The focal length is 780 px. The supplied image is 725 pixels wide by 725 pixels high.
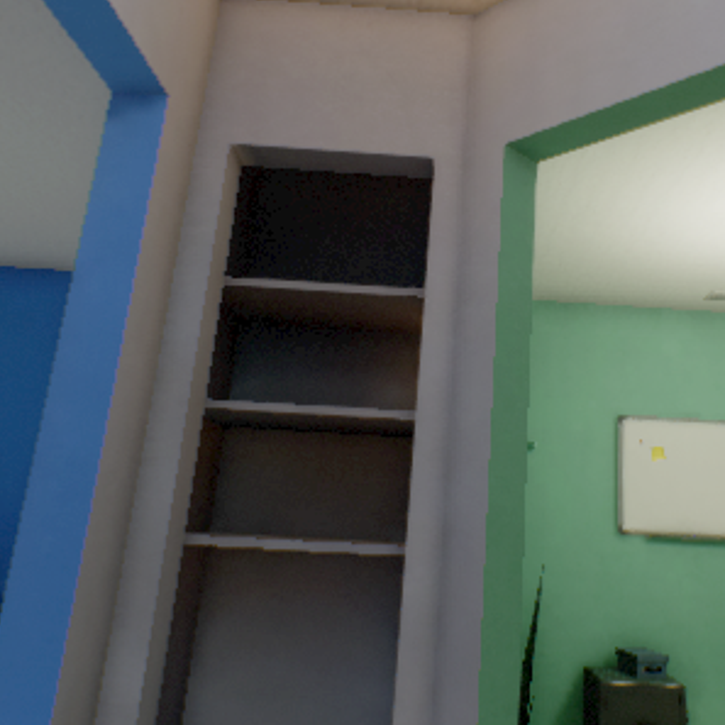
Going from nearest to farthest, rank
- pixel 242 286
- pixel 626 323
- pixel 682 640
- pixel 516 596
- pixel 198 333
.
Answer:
1. pixel 516 596
2. pixel 198 333
3. pixel 242 286
4. pixel 682 640
5. pixel 626 323

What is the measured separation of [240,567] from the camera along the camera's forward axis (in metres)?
2.28

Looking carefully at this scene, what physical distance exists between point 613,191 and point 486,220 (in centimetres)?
132

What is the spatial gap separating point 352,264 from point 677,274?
2012 millimetres

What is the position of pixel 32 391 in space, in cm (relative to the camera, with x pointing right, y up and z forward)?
(-170, -12, 450)

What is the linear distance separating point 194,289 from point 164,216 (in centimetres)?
18

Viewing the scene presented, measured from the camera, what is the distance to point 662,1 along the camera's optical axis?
144 centimetres

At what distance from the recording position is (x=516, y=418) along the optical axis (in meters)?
1.66

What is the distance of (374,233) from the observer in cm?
243

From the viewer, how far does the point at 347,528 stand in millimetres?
2266

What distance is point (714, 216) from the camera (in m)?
2.92

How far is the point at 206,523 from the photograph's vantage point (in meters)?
2.26

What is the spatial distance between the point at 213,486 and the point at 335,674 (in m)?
0.60

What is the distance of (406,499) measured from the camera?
2.26m

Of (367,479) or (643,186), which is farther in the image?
(643,186)

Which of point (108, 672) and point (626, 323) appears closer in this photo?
point (108, 672)

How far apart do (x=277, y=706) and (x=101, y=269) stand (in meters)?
1.25

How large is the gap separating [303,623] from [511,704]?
80 cm

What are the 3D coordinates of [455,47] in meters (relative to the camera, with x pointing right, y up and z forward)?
(0.23, 0.79, 1.87)

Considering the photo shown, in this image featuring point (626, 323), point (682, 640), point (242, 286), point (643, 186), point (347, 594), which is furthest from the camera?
point (626, 323)

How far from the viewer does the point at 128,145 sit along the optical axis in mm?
1678

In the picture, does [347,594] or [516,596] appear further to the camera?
[347,594]

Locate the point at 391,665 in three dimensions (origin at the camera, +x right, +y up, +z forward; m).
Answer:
(0.10, -0.80, 2.18)
